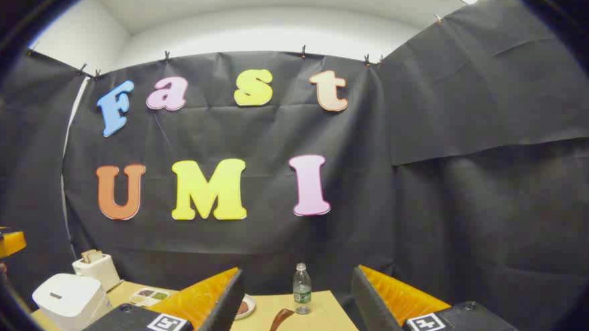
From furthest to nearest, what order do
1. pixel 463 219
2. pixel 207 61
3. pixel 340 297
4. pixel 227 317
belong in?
pixel 207 61 > pixel 340 297 > pixel 463 219 > pixel 227 317

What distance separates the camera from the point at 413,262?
796mm

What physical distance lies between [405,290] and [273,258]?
0.930 meters

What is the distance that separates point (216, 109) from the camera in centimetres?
102.0

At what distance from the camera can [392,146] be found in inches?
41.29

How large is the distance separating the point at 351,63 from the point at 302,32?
55.2 cm

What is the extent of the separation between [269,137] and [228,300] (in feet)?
3.219

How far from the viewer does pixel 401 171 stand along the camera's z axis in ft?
3.211

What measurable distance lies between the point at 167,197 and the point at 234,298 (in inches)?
37.91

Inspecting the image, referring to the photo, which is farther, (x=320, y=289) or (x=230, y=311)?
(x=320, y=289)

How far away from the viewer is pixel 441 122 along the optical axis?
2.409ft

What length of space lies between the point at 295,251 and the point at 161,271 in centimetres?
69.0

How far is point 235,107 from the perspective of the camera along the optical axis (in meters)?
1.044

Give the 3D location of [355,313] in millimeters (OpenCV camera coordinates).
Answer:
(347, 924, 887)

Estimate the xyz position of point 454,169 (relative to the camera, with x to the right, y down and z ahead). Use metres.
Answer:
(0.620, 0.000, 0.667)

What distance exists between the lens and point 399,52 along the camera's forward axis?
97.0cm

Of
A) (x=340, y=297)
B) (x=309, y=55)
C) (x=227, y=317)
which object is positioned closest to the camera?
(x=227, y=317)

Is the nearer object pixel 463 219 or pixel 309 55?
pixel 463 219

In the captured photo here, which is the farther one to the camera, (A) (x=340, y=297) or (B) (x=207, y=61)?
(B) (x=207, y=61)

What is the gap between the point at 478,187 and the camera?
548mm

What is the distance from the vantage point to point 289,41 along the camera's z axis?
122.1 centimetres

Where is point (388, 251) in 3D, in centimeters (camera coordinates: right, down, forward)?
(48.4, 48.6, 94.2)

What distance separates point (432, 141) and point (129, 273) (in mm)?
1628
